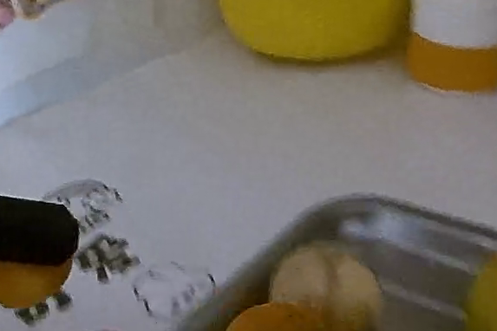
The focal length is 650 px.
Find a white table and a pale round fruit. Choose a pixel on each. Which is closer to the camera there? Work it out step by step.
White table: at (269, 145), depth ≈ 44.8 cm
Pale round fruit: at (327, 288), depth ≈ 27.4 cm
Depths: 27.4 < 44.8
Closer: pale round fruit
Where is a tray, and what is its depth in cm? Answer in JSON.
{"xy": [451, 227], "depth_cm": 33.9}
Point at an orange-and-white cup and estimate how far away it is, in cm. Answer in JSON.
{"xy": [460, 32], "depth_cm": 45.9}
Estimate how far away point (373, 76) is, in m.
0.527
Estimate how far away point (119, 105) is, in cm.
51.6
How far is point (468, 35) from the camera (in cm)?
45.9
